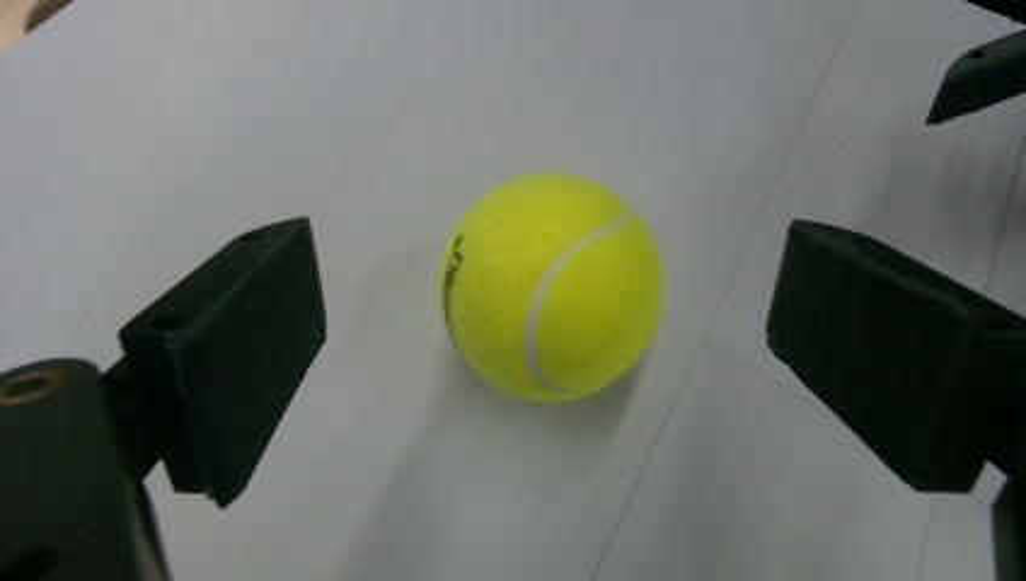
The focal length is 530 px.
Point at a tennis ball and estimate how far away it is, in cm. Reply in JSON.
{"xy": [550, 277], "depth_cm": 12.8}
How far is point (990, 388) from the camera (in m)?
0.063
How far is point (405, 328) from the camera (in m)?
0.185
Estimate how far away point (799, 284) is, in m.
0.089
